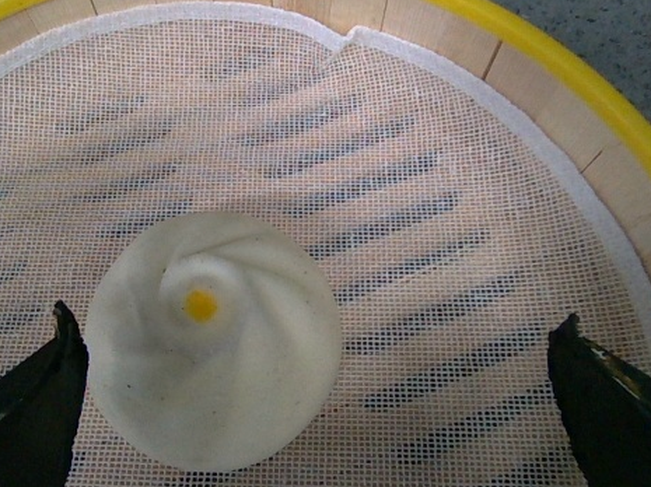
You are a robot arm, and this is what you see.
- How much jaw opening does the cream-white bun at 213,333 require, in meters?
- Best guess: 0.05m.
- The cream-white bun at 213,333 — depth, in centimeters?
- I'd estimate 11cm.
